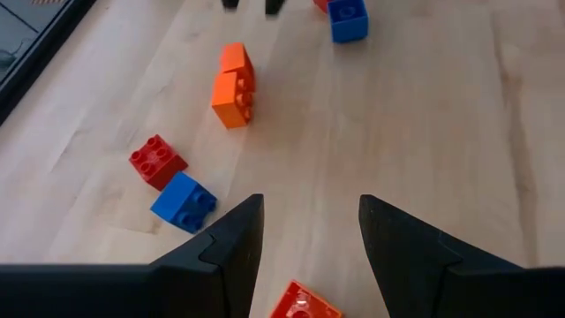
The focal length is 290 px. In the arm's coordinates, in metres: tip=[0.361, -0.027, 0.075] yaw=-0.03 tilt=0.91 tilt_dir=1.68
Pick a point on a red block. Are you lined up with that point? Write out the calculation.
Red block: pixel (157, 162)
Spot straight below the gripper: (325, 259)
Error right in the picture ≈ -0.123 m
Error up in the picture ≈ 0.073 m
Picture right, in the arm's axes = (cos(yaw), sin(yaw)) = (cos(-0.03), sin(-0.03)) = (1.000, -0.030)
Picture up, in the arm's axes = (-sin(yaw), cos(yaw)) = (0.030, 1.000)
Move = error right × picture right + error up × picture up = -0.123 × (1.000, -0.030) + 0.073 × (0.030, 1.000) = (-0.121, 0.077) m
New position = tip + move = (0.361, -0.027) + (-0.121, 0.077) = (0.240, 0.050) m
Length of the move = √((-0.121)² + 0.077²) = 0.143 m
Lined up (within 0.02 m)? 0.143 ≥ 0.02, so no
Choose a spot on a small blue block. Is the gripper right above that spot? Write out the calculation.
Small blue block: pixel (185, 202)
Spot straight below the gripper: (325, 259)
Error right in the picture ≈ -0.086 m
Error up in the picture ≈ 0.033 m
Picture right, in the arm's axes = (cos(yaw), sin(yaw)) = (cos(-0.03), sin(-0.03)) = (1.000, -0.030)
Picture up, in the arm's axes = (-sin(yaw), cos(yaw)) = (0.030, 1.000)
Move = error right × picture right + error up × picture up = -0.086 × (1.000, -0.030) + 0.033 × (0.030, 1.000) = (-0.085, 0.036) m
New position = tip + move = (0.361, -0.027) + (-0.085, 0.036) = (0.276, 0.009) m
Length of the move = √((-0.085)² + 0.036²) = 0.092 m
Lined up (within 0.02 m)? 0.092 ≥ 0.02, so no
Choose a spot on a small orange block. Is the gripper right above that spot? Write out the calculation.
Small orange block: pixel (301, 304)
Spot straight below the gripper: (325, 259)
Error right in the picture ≈ -0.013 m
Error up in the picture ≈ -0.026 m
Picture right, in the arm's axes = (cos(yaw), sin(yaw)) = (cos(-0.03), sin(-0.03)) = (1.000, -0.030)
Picture up, in the arm's axes = (-sin(yaw), cos(yaw)) = (0.030, 1.000)
Move = error right × picture right + error up × picture up = -0.013 × (1.000, -0.030) + (-0.026) × (0.030, 1.000) = (-0.014, -0.026) m
New position = tip + move = (0.361, -0.027) + (-0.014, -0.026) = (0.347, -0.053) m
Length of the move = √((-0.014)² + (-0.026)²) = 0.030 m
Lined up (within 0.02 m)? 0.030 ≥ 0.02, so no
